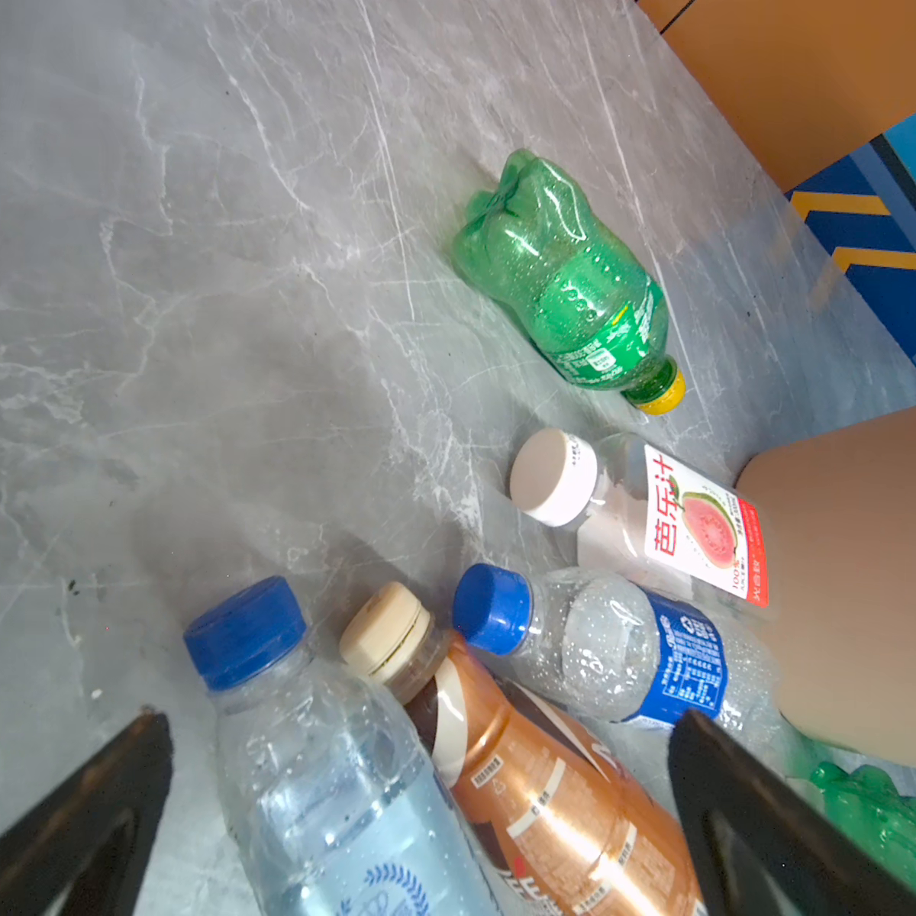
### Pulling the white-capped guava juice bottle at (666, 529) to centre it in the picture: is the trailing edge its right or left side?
Right.

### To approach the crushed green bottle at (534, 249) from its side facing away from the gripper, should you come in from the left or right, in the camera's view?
Right.

